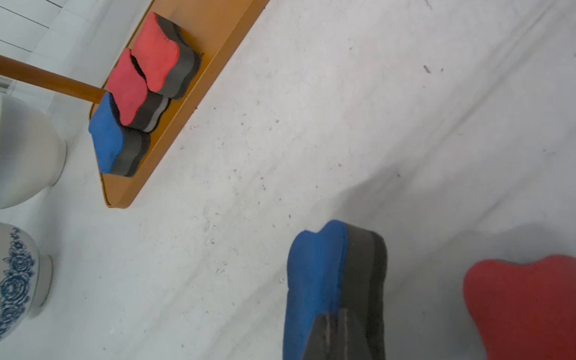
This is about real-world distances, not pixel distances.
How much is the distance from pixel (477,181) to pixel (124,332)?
266 mm
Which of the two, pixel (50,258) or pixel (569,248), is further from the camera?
pixel (50,258)
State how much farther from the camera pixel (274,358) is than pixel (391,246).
34 mm
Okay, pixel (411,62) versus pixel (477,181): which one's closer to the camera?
pixel (477,181)
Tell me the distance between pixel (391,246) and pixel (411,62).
81 mm
